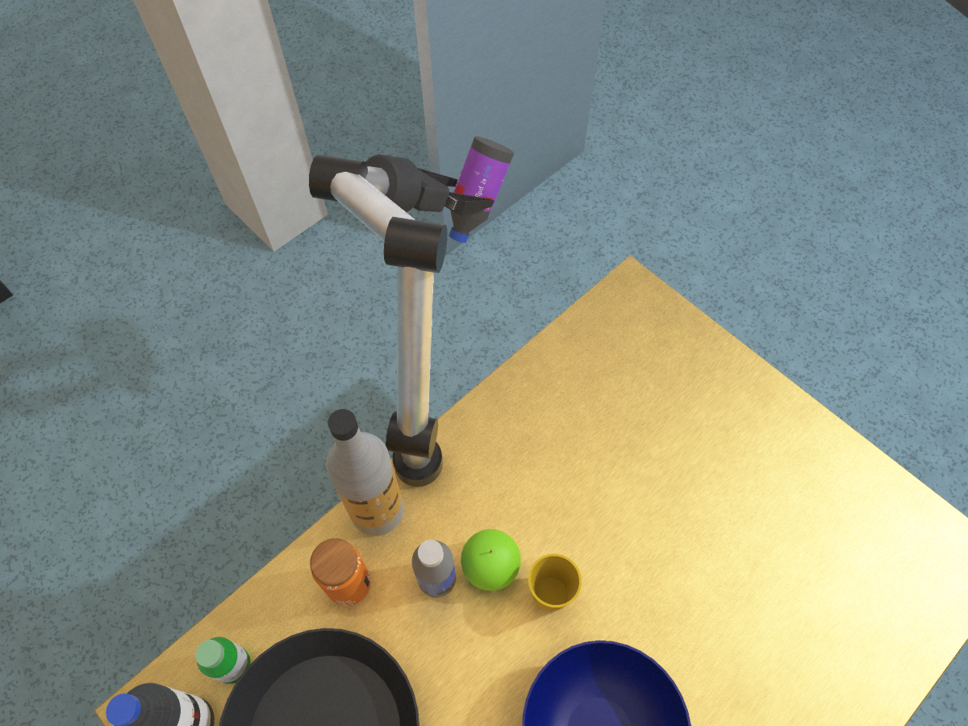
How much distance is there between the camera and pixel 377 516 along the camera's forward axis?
1017 mm

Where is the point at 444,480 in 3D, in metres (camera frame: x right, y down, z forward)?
(-0.057, 0.168, 1.125)

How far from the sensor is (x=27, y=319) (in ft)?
6.457

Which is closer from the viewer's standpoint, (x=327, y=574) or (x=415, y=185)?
(x=327, y=574)

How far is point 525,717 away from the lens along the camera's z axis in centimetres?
91.6

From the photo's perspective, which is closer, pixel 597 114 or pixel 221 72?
pixel 221 72

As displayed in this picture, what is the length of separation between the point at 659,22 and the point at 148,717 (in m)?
2.379

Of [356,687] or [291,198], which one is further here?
[291,198]

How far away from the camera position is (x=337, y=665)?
1003mm

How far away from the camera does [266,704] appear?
98.1 cm

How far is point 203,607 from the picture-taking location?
5.345 ft

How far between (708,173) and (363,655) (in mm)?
1678

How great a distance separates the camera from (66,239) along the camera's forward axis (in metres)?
2.087

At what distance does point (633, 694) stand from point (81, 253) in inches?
70.67

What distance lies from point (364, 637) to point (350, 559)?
4.33 inches

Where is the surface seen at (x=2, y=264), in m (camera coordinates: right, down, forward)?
(-1.260, -0.258, 2.049)

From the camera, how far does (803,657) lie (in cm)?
100.8

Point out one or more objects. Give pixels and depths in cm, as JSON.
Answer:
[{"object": "cup", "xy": [554, 582], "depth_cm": 105.1}, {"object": "bottle", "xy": [434, 568], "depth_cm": 95.2}]
